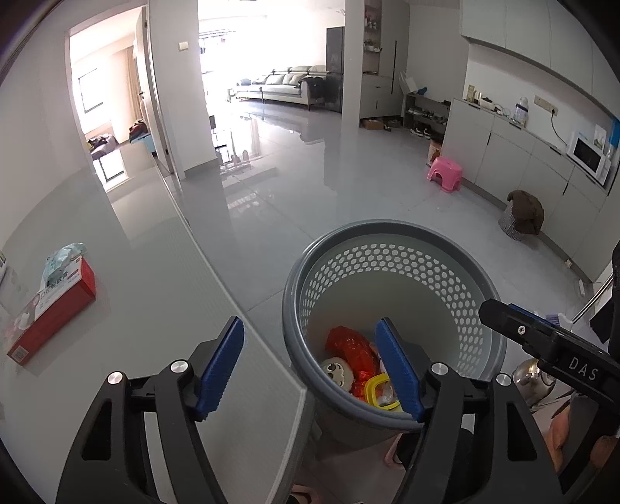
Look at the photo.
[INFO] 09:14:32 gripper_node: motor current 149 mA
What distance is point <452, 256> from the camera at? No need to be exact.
11 inches

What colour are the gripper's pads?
Blue.

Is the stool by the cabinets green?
No, it's pink.

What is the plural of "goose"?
Geese.

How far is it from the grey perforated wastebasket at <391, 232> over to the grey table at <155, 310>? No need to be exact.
12 inches

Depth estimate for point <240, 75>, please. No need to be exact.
191 inches

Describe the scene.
A gripper with blue pads is held over a perforated bin beside a glossy table in a bright home. Cabinets with a microwave line the right side, and a sofa sits in the living area at the back. A red box lies on the table and a small stool stands near the cabinets.

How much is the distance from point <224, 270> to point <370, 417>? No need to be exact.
47 inches

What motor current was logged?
The logged motor current was 149 mA.

